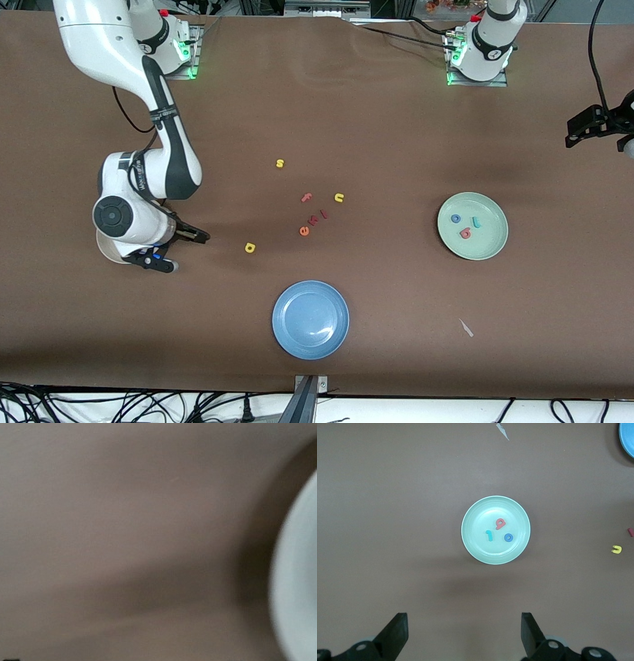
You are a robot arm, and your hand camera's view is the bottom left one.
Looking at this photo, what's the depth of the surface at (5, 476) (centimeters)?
19.4 centimeters
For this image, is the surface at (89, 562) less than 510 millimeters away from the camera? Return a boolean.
true
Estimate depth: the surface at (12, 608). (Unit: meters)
0.218 meters
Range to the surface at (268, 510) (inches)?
8.2 inches
